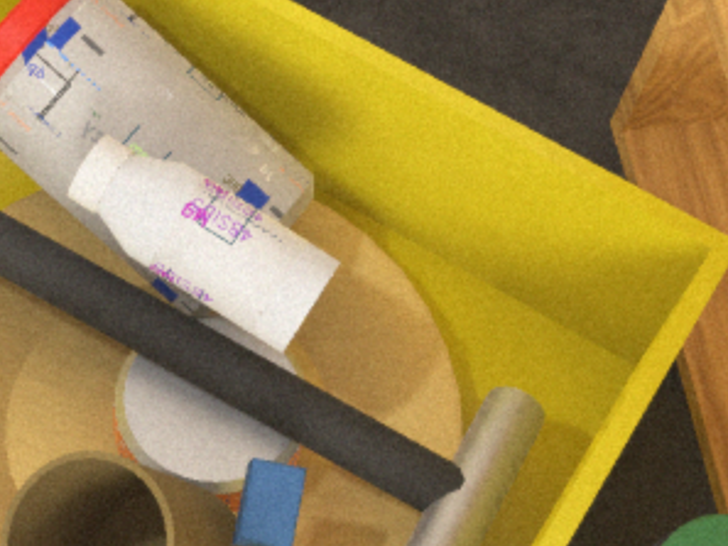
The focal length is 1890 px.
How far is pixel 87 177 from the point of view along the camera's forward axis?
0.757m

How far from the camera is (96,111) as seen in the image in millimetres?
787

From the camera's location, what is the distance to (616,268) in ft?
2.741

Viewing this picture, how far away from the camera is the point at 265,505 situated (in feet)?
2.438
